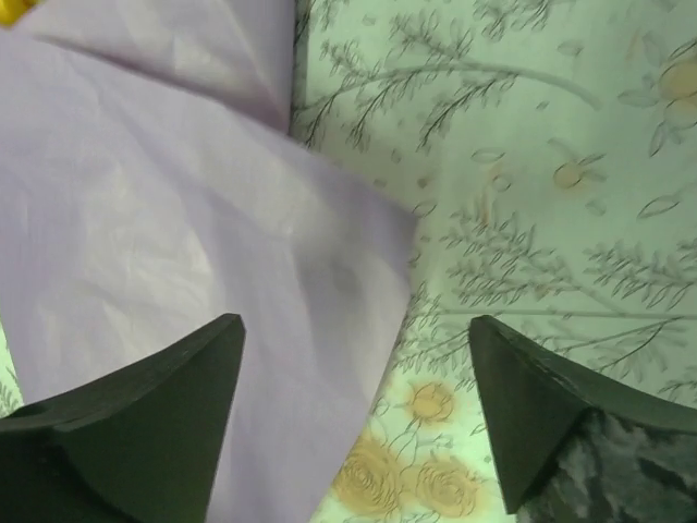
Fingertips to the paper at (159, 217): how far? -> 0.124m.
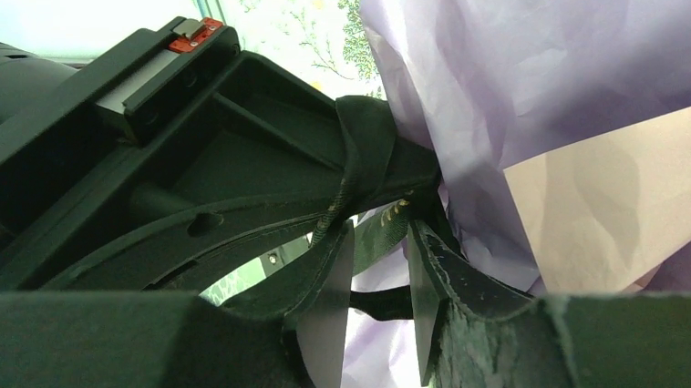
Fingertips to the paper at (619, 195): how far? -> 0.091m.
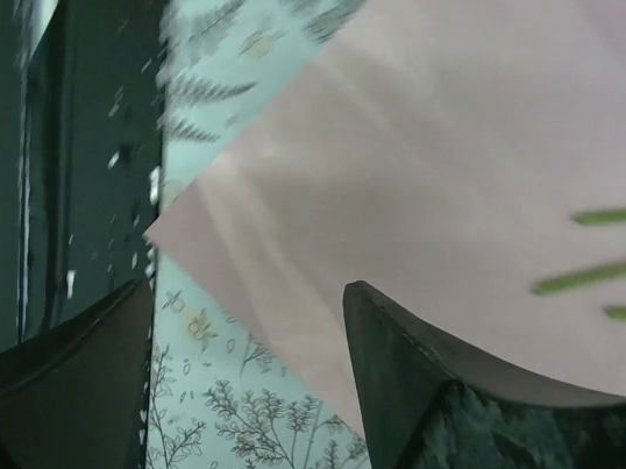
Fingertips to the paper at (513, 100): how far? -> 0.152m.
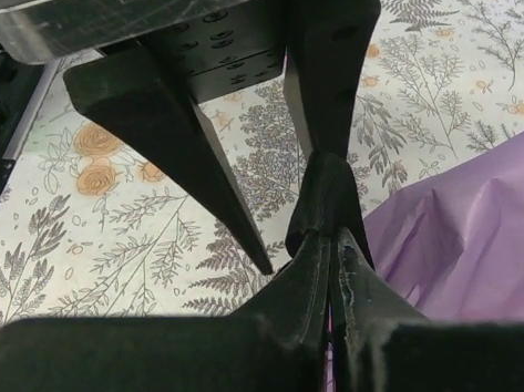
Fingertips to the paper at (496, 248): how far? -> 0.089m.
